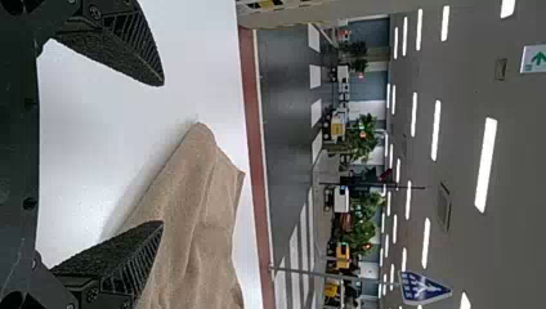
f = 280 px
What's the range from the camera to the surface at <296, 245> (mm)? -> roughly 5172 millimetres
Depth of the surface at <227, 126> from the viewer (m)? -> roughly 0.528 metres
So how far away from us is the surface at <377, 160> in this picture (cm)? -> roughly 1267.1 centimetres
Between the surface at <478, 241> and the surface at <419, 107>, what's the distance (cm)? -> roughly 457.0 centimetres
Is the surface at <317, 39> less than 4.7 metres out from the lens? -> no
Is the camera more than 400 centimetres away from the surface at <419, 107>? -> yes
